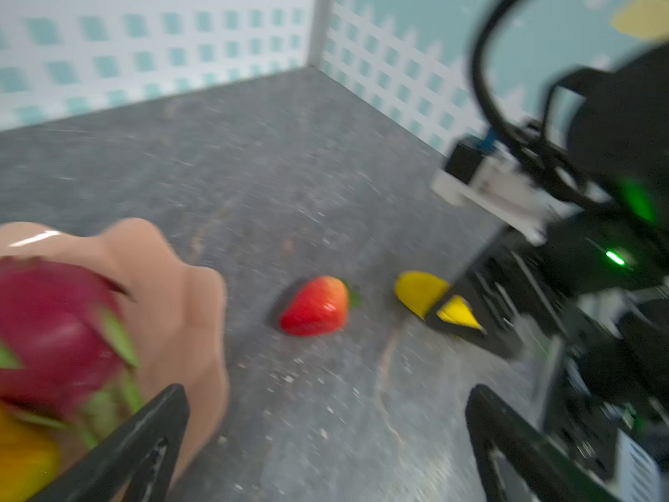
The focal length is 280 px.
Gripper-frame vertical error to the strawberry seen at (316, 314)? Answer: down 9.5 cm
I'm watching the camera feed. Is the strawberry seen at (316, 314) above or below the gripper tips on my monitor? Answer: above
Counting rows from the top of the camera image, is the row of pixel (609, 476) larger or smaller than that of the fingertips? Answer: larger
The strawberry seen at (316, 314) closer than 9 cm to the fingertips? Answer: no
